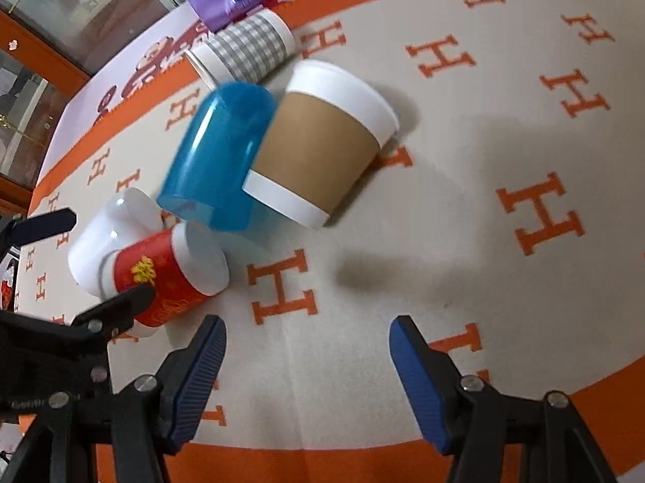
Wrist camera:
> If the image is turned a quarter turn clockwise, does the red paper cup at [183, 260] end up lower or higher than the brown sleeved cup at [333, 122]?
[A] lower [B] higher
B
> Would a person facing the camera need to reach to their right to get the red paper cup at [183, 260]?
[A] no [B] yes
B
